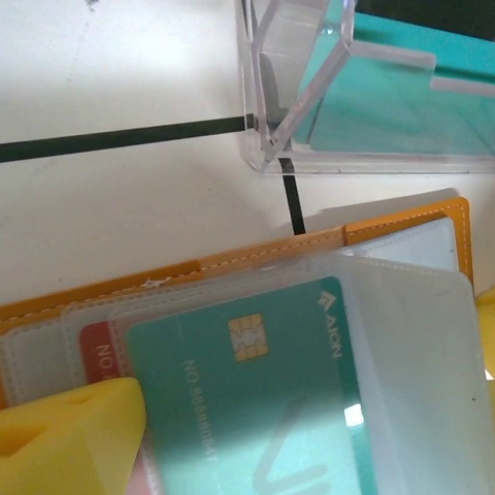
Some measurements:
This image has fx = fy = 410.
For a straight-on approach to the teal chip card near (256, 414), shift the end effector 1.3 cm to the left and 0.5 cm down.
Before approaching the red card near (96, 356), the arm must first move 4.9 cm to the left and 1.0 cm up.
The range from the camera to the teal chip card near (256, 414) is 9.6 cm.
